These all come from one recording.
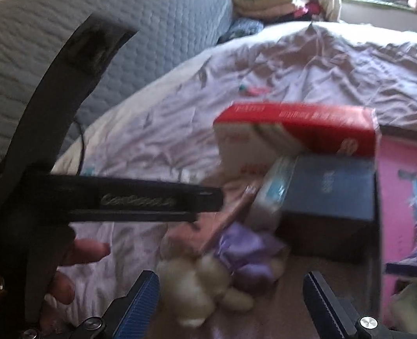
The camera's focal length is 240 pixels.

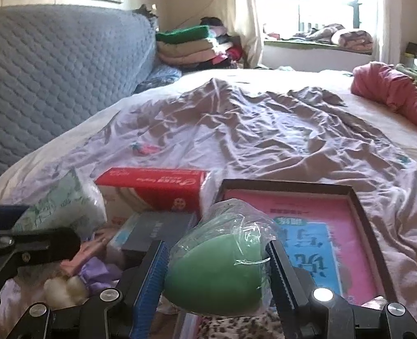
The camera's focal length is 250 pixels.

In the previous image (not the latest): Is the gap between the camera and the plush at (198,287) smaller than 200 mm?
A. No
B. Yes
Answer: B. Yes
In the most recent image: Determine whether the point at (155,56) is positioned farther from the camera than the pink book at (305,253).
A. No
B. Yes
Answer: B. Yes
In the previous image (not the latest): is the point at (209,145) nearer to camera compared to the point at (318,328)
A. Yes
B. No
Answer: B. No
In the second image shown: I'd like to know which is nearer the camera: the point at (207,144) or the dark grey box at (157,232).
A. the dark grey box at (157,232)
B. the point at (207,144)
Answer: A. the dark grey box at (157,232)
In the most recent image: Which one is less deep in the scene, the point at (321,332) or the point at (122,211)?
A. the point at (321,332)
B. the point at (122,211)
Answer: A. the point at (321,332)
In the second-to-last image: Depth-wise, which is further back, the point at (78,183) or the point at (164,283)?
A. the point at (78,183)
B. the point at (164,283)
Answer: B. the point at (164,283)
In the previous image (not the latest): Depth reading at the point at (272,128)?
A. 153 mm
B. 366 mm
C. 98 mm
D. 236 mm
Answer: D. 236 mm
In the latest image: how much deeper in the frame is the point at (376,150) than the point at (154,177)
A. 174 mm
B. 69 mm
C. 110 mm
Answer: A. 174 mm
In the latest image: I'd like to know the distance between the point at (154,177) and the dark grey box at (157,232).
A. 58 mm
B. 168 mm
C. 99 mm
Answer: C. 99 mm
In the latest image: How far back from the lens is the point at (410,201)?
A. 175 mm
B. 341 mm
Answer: B. 341 mm
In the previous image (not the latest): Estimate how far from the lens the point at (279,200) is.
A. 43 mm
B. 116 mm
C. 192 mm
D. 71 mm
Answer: C. 192 mm
